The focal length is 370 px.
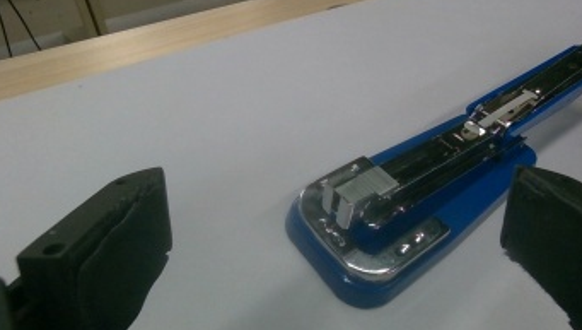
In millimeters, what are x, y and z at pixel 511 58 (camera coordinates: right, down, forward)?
(171, -82, 281)

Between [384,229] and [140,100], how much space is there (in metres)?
0.17

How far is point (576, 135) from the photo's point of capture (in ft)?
0.72

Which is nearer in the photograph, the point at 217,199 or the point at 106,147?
the point at 217,199

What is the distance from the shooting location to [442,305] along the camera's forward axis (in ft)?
0.48

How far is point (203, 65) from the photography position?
0.26 metres

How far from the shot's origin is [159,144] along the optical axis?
206mm

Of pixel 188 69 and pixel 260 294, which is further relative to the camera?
pixel 188 69

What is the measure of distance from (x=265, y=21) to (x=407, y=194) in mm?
277

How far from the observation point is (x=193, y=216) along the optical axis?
173 millimetres

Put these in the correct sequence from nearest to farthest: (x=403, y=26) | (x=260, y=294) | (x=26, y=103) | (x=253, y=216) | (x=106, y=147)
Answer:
(x=260, y=294) < (x=253, y=216) < (x=106, y=147) < (x=26, y=103) < (x=403, y=26)

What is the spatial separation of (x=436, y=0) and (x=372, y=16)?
0.08 metres

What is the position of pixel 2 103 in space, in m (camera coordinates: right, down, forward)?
(-0.176, -0.038, 0.228)

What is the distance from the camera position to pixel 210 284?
0.492ft

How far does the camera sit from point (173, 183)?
187 mm

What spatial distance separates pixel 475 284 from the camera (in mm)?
152

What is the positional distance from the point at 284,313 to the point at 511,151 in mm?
138

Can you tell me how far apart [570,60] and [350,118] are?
0.429 ft

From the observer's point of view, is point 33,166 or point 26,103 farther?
point 26,103

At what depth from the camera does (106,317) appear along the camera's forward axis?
0.07m

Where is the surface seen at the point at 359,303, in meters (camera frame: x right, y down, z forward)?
(0.026, 0.053, 0.143)

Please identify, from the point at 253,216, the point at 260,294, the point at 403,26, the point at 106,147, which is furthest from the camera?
the point at 403,26

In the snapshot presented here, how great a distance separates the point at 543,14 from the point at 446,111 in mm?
206
